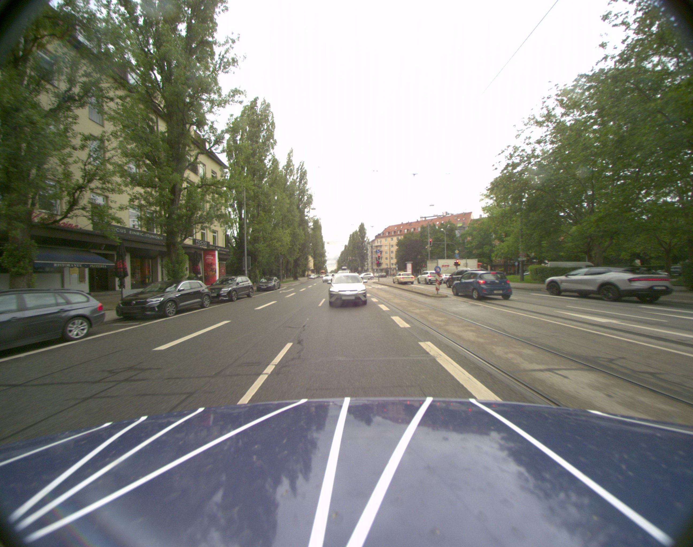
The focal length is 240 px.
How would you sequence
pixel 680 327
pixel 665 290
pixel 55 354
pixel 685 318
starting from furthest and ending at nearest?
pixel 665 290, pixel 685 318, pixel 680 327, pixel 55 354

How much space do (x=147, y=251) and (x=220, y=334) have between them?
2152cm

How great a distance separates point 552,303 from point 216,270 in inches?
997

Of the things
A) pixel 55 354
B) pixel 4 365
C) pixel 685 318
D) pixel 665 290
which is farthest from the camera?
pixel 665 290

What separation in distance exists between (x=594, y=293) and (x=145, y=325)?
2003 centimetres

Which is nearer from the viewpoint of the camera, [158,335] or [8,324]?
[8,324]

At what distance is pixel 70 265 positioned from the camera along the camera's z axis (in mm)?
14595

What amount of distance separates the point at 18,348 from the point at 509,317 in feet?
41.9

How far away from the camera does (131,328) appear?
8.67 m

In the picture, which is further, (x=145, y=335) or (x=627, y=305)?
(x=627, y=305)

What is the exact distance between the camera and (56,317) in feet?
19.9

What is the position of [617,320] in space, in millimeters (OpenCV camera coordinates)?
(8134, 1326, 7352)

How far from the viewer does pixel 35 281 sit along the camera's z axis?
31.9ft

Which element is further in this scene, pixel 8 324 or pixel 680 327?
pixel 680 327

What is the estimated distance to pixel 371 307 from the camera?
11.1 metres

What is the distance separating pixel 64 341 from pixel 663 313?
18.4 m

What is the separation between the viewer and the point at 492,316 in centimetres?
817

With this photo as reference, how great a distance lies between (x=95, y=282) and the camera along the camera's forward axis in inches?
807

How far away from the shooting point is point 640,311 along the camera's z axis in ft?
29.8

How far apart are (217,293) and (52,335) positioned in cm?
889

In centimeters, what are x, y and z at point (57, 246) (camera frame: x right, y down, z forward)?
(-1889, -196, 1584)

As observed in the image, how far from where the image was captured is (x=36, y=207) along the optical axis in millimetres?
9815

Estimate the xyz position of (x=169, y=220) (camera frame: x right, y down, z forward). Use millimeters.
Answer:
(-12823, -4024, 17490)
